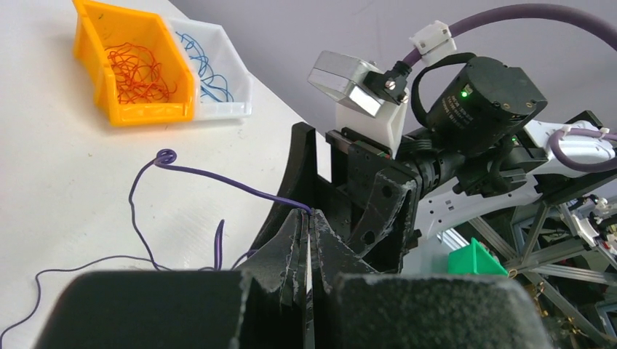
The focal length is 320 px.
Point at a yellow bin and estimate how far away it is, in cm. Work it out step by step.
Location: (112, 25)
Endpoints: (81, 62), (186, 62)
Apparent size = 186 - 81 = 105 px
Actual size ≈ 14.7 cm
Depth = focal length · actual size / apparent size = 320 · 14.7 / 105 = 44.8 cm
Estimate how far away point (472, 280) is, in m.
0.034
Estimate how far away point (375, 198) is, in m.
0.199
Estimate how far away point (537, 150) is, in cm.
30.0
